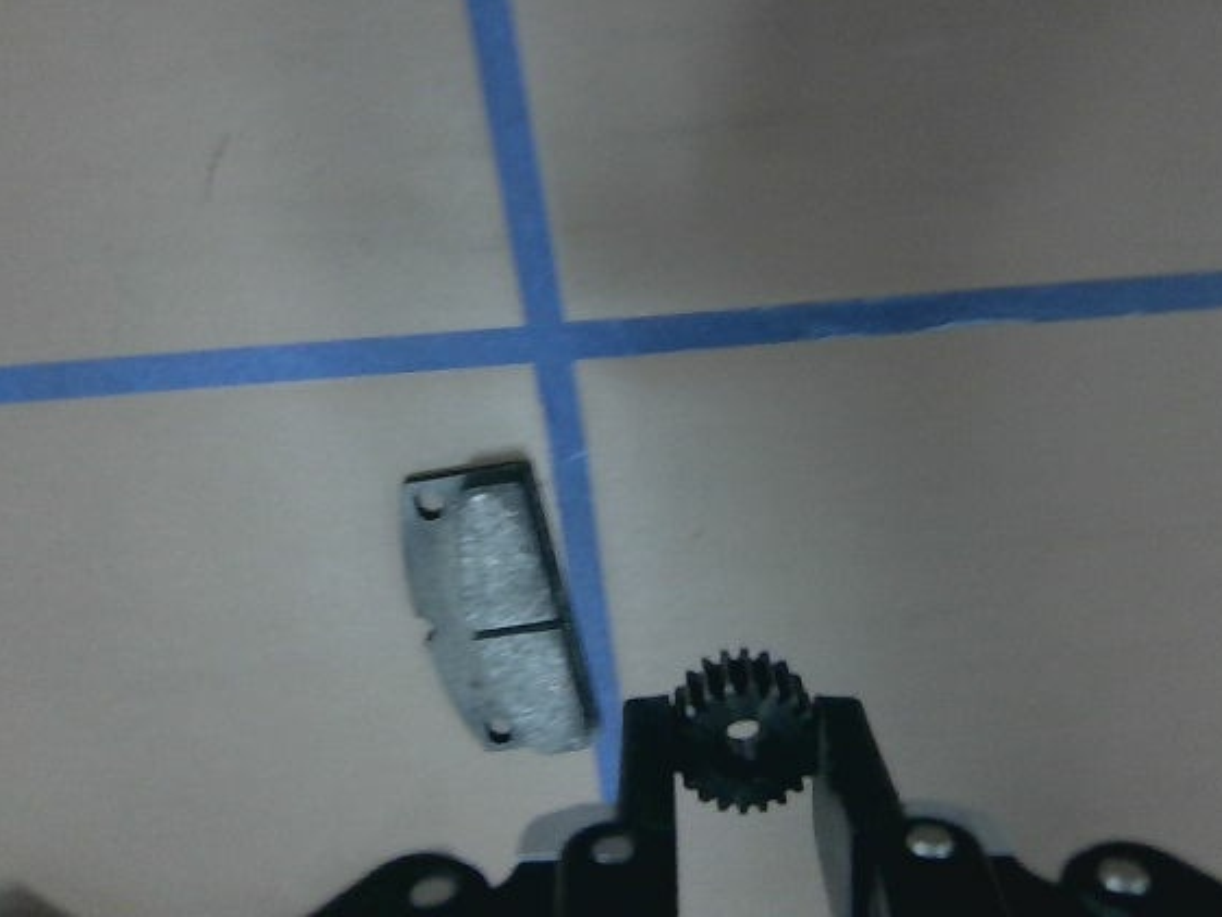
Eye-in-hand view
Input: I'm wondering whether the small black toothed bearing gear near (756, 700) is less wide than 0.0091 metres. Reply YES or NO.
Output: NO
